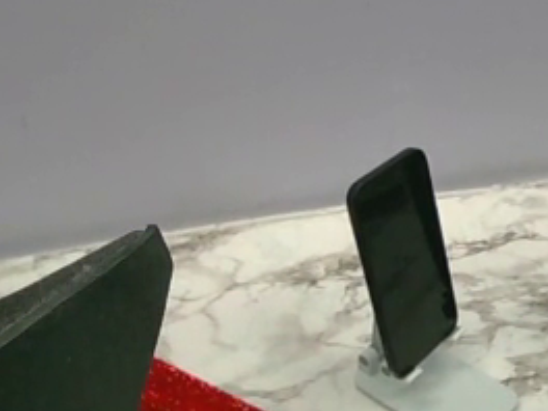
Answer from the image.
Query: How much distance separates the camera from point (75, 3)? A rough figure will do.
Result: 66 cm
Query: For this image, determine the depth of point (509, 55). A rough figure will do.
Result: 71 cm
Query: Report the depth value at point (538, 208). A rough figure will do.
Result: 75 cm
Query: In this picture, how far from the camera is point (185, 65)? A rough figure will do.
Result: 70 cm
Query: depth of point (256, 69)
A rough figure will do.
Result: 70 cm
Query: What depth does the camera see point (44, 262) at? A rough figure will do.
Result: 77 cm
